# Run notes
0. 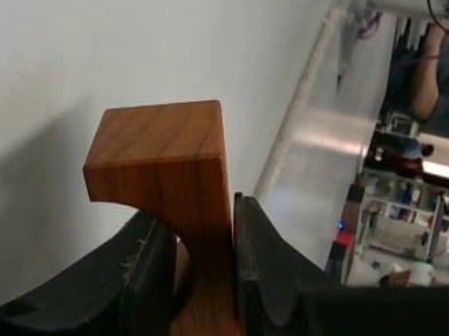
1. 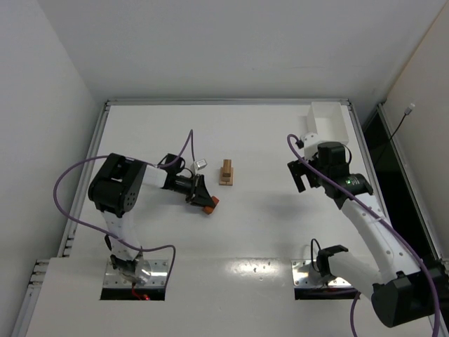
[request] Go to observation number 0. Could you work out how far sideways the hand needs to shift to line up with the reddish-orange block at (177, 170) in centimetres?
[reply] left 0.4
